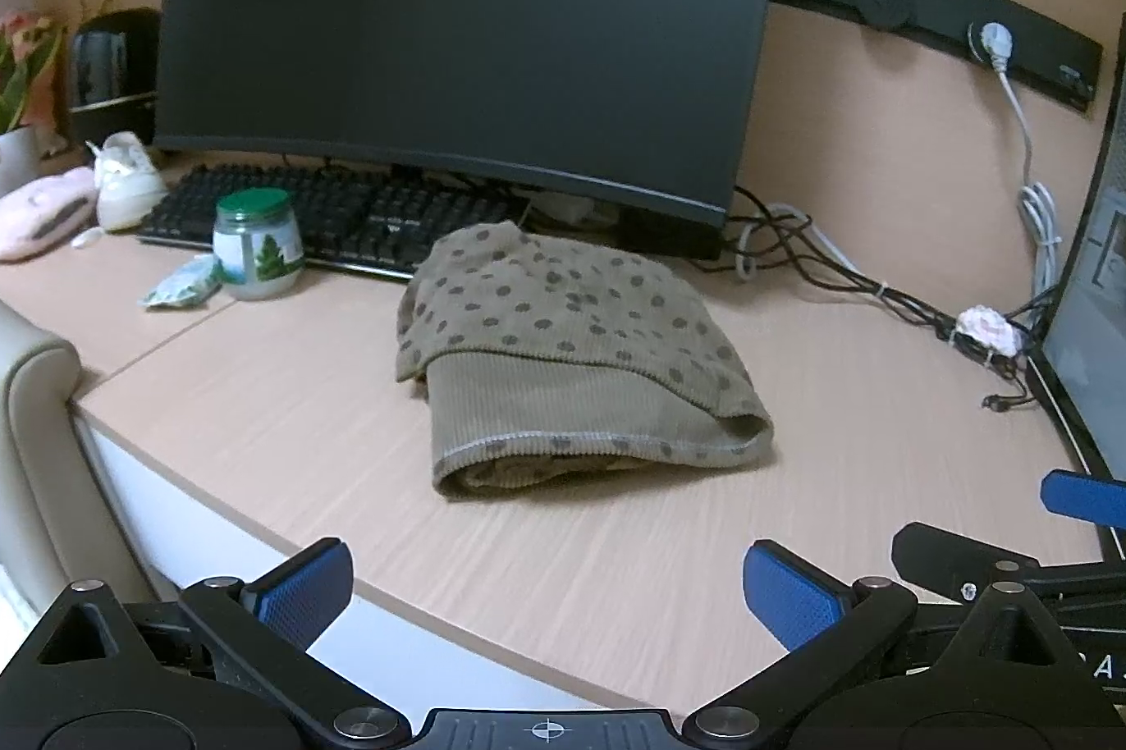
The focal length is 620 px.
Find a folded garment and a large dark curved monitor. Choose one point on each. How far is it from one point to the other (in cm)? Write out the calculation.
Folded garment: pixel (577, 363), depth ≈ 32.7 cm
Large dark curved monitor: pixel (462, 19), depth ≈ 44.5 cm
Gap across the image ≈ 31.9 cm
Depth gap = 44.5 - 32.7 = 11.8 cm
Straight-line distance = √(gap across the image² + depth gap²) = √(31.9² + 11.8²) = 34.0 cm
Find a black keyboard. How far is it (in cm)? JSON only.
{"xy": [322, 216], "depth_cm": 52.8}
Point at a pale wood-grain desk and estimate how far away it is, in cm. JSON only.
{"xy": [626, 577], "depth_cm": 28.0}
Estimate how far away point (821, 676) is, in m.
0.068
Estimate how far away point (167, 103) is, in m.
0.584
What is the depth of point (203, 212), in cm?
54.2
